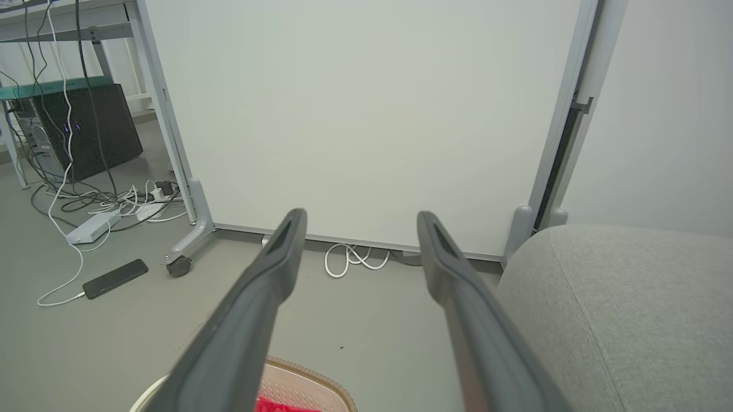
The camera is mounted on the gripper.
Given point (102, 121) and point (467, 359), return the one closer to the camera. Point (467, 359).
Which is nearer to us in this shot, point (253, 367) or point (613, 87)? Point (253, 367).
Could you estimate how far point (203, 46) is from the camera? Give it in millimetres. 680 millimeters.
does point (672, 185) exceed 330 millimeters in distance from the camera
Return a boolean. True
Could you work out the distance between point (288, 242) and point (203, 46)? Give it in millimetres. 807 millimeters.
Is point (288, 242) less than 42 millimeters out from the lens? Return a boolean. False
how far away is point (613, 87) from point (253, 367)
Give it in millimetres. 760 millimeters.
